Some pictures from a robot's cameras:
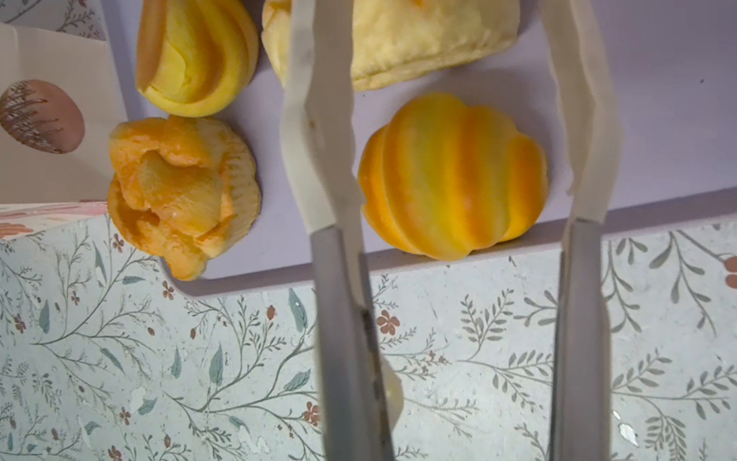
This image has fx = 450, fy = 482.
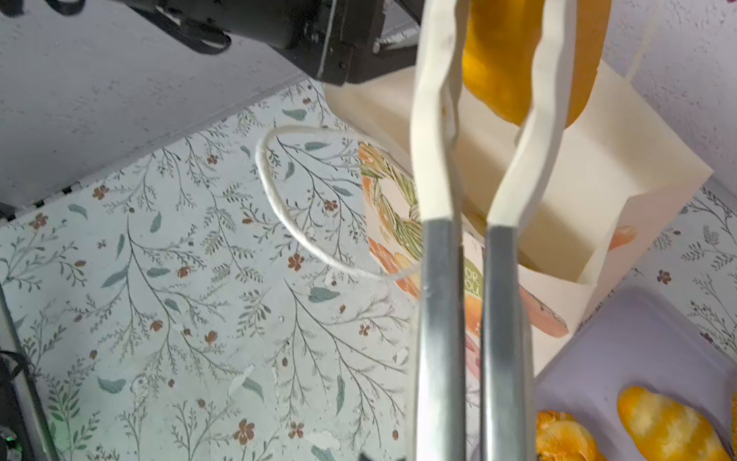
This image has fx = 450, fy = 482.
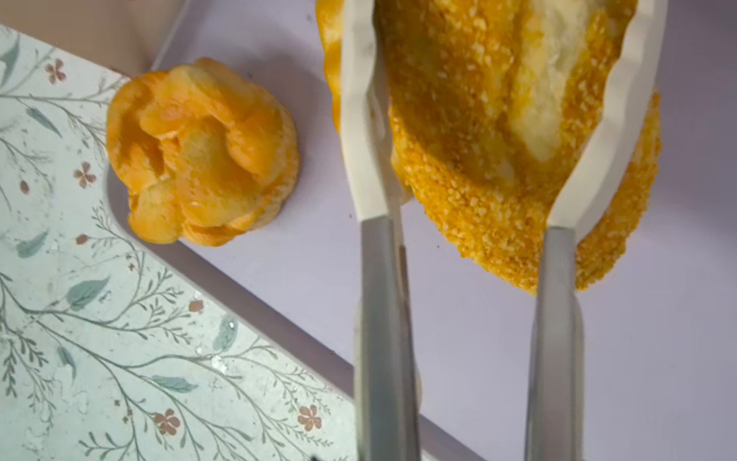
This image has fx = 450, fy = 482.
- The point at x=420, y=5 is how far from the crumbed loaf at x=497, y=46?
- about 0.024 metres
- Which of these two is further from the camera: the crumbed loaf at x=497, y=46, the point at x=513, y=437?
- the point at x=513, y=437
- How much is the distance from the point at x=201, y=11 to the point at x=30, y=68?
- about 0.124 metres
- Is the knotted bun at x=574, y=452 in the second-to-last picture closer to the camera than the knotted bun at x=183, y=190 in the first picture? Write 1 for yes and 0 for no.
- 0
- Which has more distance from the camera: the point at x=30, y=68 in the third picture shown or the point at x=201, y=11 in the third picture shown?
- the point at x=30, y=68 in the third picture shown
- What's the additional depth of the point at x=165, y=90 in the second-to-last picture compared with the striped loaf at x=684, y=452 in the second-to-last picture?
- about 0.338 metres
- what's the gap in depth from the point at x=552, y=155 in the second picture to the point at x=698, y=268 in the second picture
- about 0.354 metres
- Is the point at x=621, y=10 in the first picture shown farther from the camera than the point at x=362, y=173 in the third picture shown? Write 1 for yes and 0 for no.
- 1
